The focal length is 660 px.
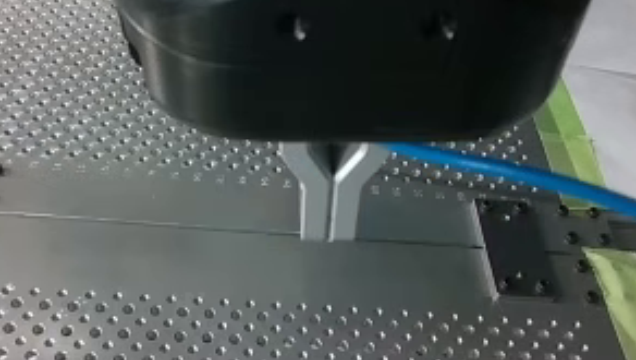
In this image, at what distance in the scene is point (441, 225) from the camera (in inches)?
23.05

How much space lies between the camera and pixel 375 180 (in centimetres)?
61.1

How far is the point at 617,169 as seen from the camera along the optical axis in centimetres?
66.9

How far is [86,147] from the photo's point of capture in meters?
0.581

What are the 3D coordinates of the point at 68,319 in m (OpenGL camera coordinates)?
(-0.181, -0.101, -0.472)

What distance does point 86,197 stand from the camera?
1.788 ft

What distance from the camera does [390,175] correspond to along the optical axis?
617 mm

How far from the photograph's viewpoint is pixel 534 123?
694 mm

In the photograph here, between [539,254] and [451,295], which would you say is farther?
[539,254]

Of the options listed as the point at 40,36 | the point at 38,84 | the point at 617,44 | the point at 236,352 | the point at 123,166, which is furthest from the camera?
the point at 617,44

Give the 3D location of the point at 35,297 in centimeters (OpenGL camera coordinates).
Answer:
(-20.8, -8.7, -47.9)

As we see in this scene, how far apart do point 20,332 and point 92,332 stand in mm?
49

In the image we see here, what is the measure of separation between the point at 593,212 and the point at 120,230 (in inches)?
16.59

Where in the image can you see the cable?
(576, 190)

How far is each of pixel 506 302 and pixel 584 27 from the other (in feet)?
1.463

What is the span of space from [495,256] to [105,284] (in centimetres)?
31.9

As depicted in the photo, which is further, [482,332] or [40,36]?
[40,36]

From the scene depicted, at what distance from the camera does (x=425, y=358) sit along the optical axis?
49.7 centimetres
